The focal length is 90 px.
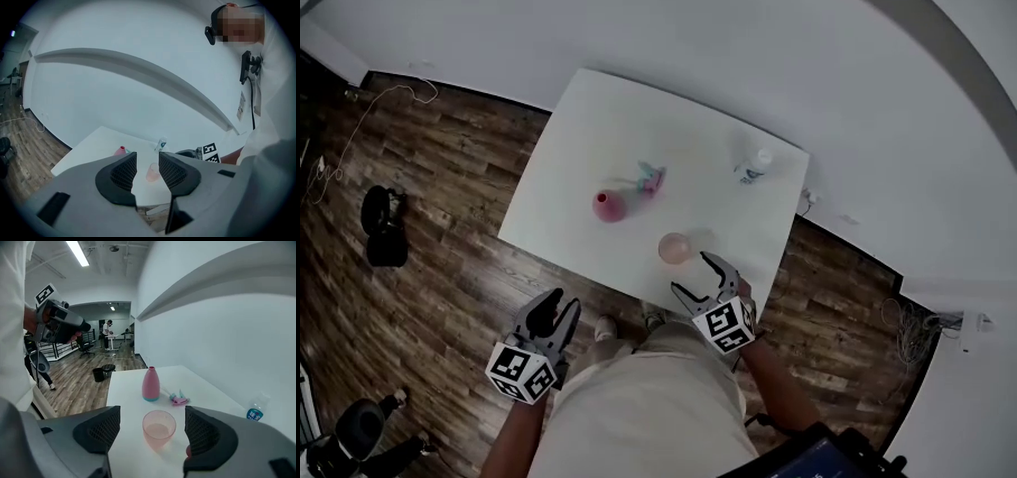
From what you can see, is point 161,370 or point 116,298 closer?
point 161,370

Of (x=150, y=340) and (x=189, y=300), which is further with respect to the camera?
(x=150, y=340)

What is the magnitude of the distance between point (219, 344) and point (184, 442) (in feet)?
1.765

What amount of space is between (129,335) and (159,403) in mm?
5900

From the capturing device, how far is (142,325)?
2938 millimetres

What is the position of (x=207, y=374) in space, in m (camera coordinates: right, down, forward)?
(0.421, 0.106, 0.534)

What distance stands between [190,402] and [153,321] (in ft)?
5.506

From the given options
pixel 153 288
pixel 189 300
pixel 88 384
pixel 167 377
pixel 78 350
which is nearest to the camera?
pixel 167 377

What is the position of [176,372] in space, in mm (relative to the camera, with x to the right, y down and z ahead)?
(209, 97, 624)

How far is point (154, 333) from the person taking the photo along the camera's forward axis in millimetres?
1671

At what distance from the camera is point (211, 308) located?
46.2cm

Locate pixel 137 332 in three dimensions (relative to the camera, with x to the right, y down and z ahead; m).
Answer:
(-0.410, -1.067, 3.379)

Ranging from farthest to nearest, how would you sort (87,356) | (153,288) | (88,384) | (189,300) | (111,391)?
(87,356), (88,384), (153,288), (189,300), (111,391)

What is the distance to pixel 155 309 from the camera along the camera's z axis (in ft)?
5.077

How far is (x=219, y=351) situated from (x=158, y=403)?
0.475m

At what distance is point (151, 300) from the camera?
1194 millimetres

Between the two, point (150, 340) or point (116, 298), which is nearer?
point (150, 340)

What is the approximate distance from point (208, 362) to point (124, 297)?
351.2 cm

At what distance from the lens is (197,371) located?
2.073ft

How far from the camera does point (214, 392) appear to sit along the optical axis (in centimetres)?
39.1

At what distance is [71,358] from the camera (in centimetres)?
309.8

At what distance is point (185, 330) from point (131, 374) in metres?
0.630

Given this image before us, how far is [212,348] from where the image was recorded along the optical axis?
1.597 feet
